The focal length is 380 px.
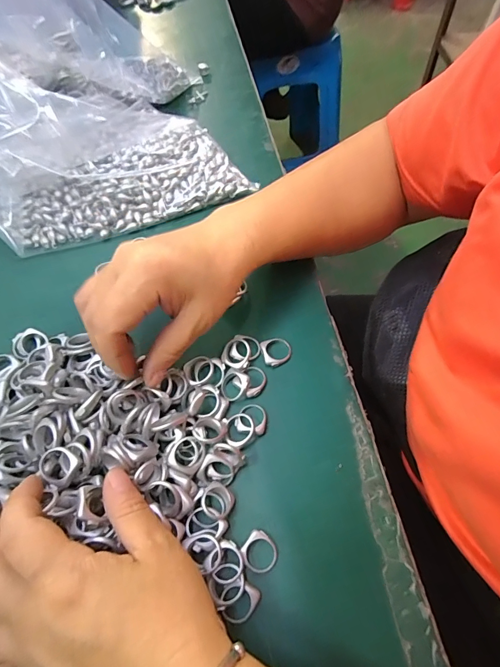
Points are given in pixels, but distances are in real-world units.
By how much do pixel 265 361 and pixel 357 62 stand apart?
173.9 cm

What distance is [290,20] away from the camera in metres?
0.835

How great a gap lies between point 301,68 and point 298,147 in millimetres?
465

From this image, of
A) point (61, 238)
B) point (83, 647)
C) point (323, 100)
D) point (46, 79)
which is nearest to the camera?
point (83, 647)

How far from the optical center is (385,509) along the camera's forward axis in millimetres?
226

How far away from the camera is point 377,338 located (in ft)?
1.168

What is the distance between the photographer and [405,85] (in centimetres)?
156.9

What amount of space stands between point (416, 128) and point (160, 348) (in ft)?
0.770

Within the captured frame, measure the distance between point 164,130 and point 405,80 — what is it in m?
1.618

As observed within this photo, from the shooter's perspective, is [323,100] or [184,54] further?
[323,100]

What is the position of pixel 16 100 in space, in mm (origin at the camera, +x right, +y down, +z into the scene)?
(-179, -178, 316)

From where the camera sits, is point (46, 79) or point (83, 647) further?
point (46, 79)

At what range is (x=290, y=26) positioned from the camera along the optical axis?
0.847 meters

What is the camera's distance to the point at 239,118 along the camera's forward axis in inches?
16.75

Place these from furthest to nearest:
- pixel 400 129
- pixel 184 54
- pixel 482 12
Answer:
pixel 482 12, pixel 184 54, pixel 400 129

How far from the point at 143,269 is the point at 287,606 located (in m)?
0.204

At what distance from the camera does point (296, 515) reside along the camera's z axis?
0.229m

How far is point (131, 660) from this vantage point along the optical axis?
15.0cm

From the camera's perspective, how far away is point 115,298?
21.6 cm

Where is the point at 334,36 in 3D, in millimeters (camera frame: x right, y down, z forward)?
(200, -684, 903)

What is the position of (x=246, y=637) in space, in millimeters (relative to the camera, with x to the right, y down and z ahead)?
(-1, 166, 198)

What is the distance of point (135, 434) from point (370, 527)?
6.24 inches
